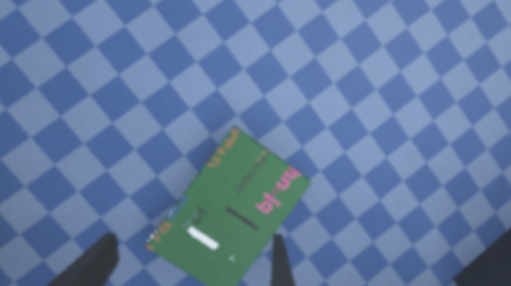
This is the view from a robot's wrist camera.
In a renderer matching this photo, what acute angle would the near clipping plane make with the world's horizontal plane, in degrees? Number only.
9
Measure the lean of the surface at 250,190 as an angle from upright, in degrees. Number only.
90
